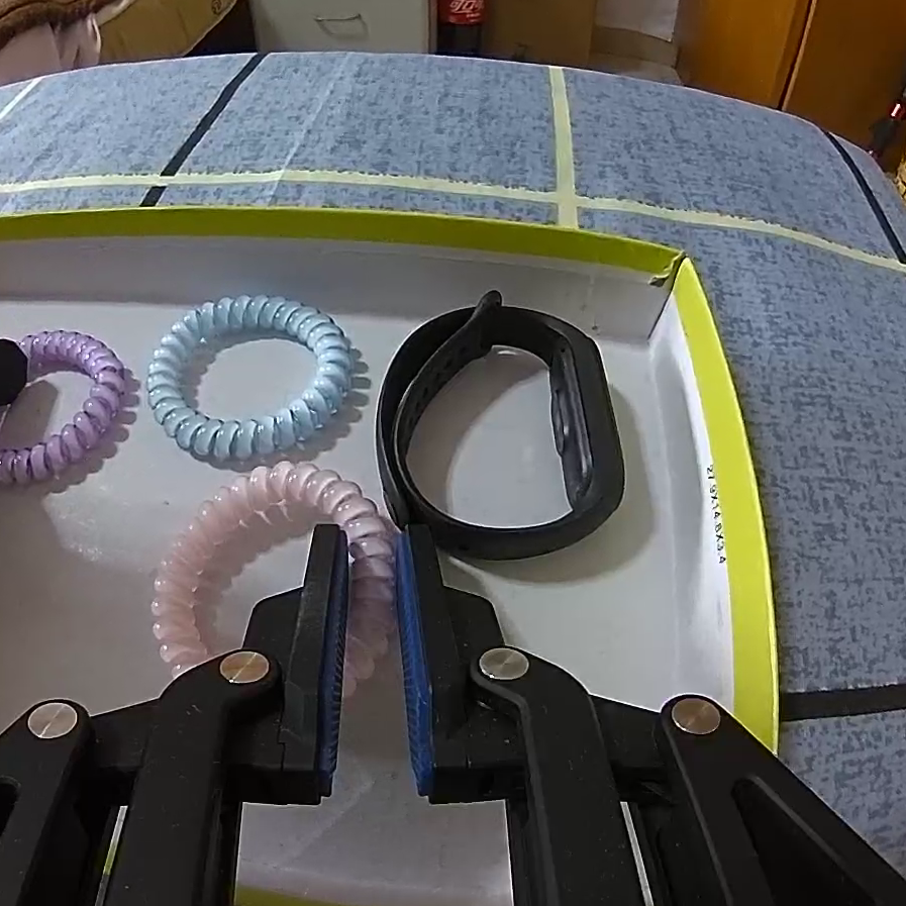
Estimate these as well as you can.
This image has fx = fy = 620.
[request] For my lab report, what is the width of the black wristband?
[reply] 53 millimeters
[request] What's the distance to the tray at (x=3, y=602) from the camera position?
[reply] 127 millimeters
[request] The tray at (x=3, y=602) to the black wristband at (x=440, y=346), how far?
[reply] 124 millimeters
